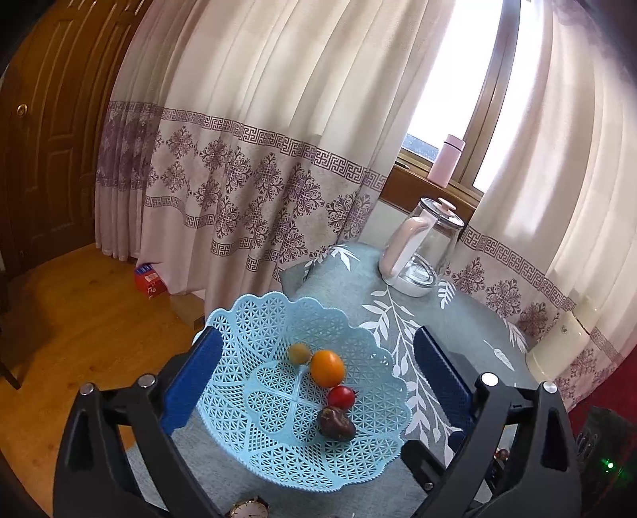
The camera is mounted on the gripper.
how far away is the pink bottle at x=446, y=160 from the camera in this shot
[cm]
59.3 cm
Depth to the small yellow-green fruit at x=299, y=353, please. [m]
0.259 m
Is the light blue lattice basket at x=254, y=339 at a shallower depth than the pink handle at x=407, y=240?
Yep
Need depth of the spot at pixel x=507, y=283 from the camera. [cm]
58.4 cm
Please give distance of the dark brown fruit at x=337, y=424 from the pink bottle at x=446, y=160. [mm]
697 mm
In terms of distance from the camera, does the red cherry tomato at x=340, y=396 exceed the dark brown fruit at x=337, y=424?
Yep
